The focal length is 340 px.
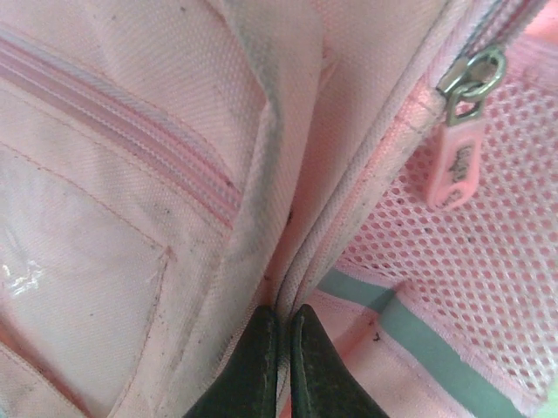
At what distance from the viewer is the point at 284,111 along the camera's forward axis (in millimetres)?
100

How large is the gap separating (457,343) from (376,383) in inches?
1.21

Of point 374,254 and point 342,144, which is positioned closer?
point 342,144

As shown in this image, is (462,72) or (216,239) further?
(216,239)

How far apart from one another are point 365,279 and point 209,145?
2.84 inches

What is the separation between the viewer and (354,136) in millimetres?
93

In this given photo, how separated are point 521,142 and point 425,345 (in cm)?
7.2

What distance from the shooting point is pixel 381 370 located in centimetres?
11.9

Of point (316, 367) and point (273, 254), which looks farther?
point (273, 254)

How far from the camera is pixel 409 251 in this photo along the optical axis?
11.4 cm

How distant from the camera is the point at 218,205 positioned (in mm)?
115

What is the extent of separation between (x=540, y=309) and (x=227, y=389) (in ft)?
0.322

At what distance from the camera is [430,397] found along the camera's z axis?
115mm

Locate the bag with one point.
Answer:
[131, 174]

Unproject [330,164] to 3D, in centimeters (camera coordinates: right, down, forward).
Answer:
(1.5, -1.3, 9.6)

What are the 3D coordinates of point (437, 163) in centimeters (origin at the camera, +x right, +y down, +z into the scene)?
(4.7, -1.3, 10.0)

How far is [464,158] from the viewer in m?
0.099

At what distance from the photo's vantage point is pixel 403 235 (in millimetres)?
113
